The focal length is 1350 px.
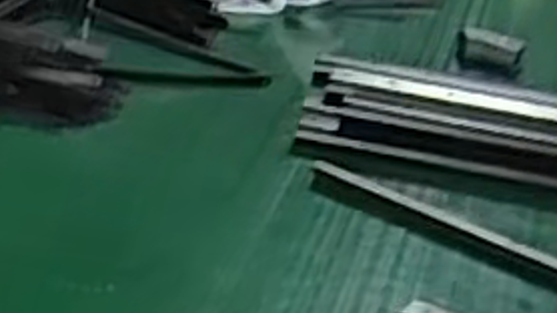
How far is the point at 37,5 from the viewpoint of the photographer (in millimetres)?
1543

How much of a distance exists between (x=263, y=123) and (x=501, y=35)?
404 millimetres

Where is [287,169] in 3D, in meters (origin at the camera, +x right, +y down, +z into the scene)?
(0.009, 0.012, 1.298)

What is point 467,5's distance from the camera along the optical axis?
1.78 meters

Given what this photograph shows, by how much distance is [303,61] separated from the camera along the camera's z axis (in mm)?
1589

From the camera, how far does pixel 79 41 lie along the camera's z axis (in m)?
1.41

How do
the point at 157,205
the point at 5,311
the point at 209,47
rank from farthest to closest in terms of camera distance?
the point at 209,47, the point at 157,205, the point at 5,311

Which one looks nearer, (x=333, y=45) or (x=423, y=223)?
(x=423, y=223)

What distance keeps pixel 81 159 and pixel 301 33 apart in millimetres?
476

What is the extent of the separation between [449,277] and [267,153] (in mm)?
261

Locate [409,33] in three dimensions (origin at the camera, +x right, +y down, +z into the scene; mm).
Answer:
(163, -154, 1679)

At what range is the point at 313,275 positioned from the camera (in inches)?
44.60

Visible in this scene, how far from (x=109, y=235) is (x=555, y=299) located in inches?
14.95

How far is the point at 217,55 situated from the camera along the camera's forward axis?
1.53 meters

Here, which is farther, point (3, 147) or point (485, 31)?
point (485, 31)

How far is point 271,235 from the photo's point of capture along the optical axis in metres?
1.19

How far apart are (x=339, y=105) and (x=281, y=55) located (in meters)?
0.23

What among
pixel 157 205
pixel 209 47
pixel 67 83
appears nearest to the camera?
pixel 157 205

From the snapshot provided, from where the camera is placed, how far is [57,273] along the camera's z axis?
42.49 inches

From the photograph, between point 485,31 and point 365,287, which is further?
point 485,31

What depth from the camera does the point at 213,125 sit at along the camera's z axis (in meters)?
1.37

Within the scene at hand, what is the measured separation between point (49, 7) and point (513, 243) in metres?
0.64

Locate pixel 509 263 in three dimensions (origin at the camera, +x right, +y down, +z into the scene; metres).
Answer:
(0.202, 0.093, 1.181)
